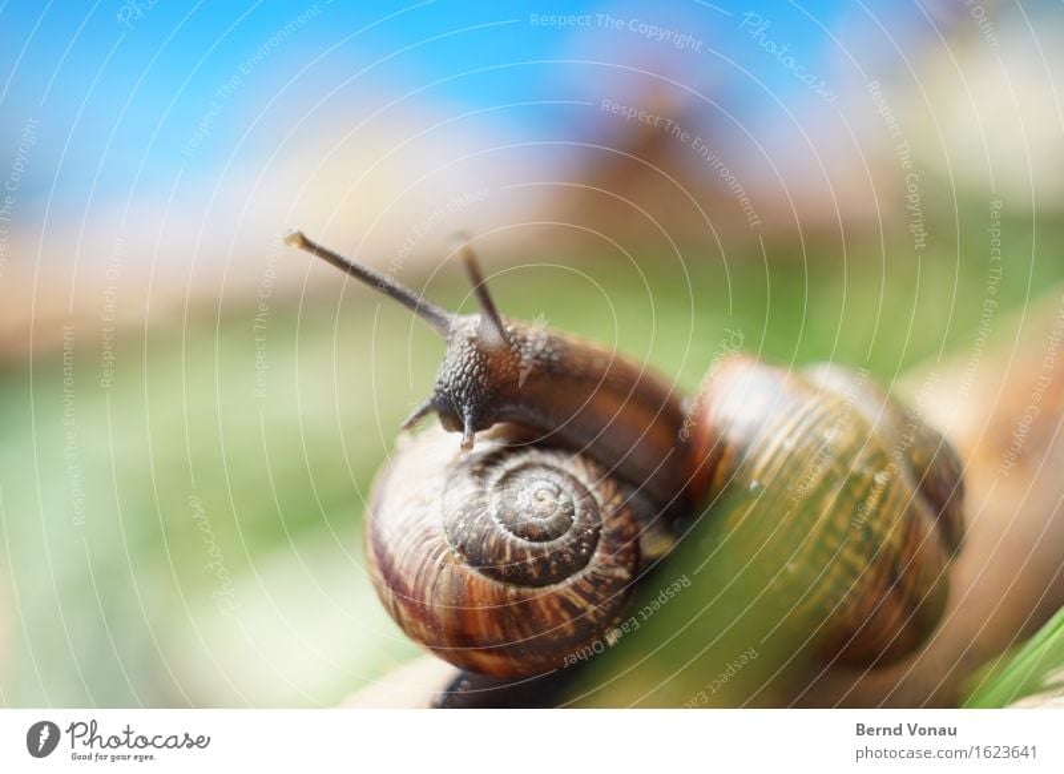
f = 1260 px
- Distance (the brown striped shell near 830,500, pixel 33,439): 6 centimetres
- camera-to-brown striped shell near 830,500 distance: 8 centimetres
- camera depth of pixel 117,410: 10 centimetres
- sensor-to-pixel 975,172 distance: 10 centimetres
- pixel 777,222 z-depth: 11 centimetres
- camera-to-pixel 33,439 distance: 10 centimetres
